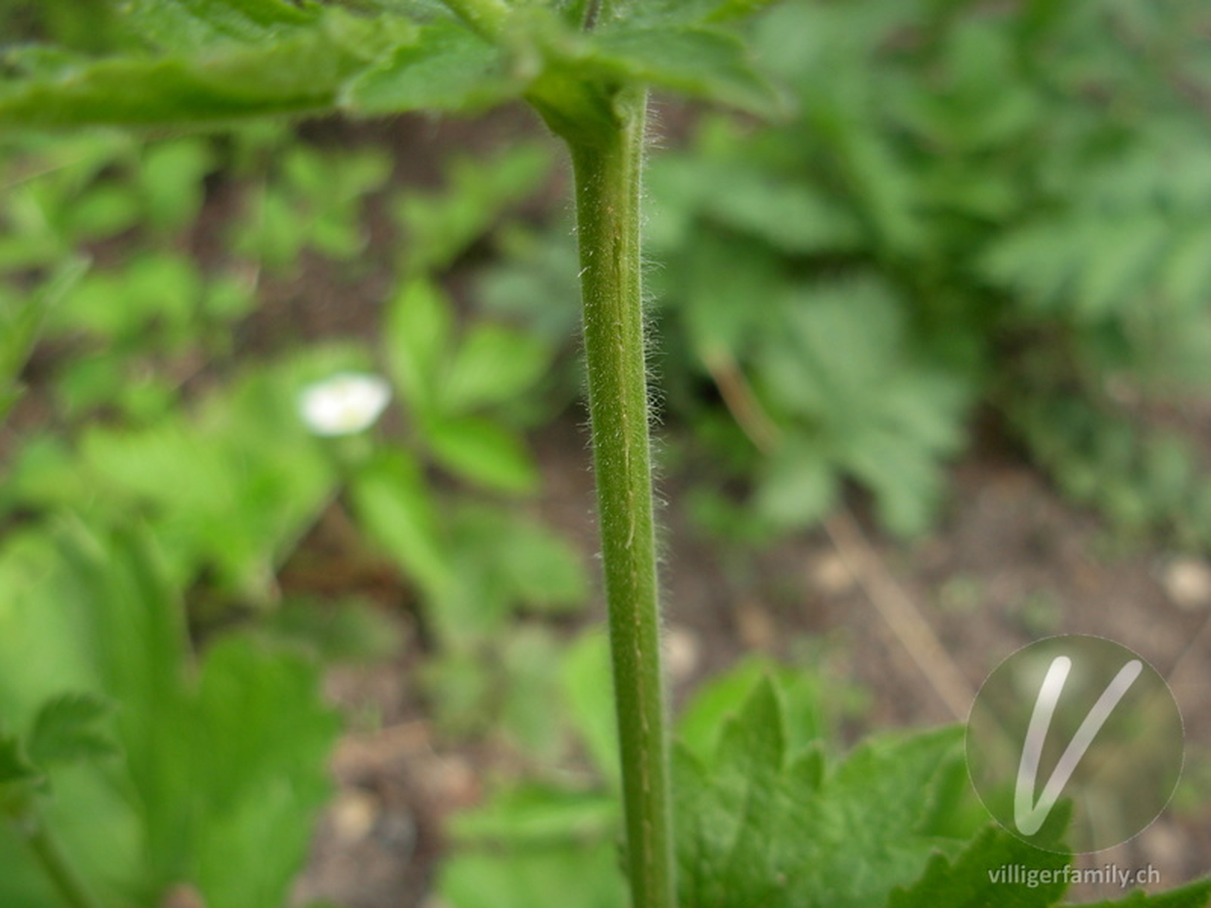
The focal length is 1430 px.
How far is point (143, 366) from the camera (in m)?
0.284
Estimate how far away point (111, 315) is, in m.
0.263
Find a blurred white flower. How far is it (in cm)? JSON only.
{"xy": [344, 403], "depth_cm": 23.4}
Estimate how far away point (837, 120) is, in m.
0.233
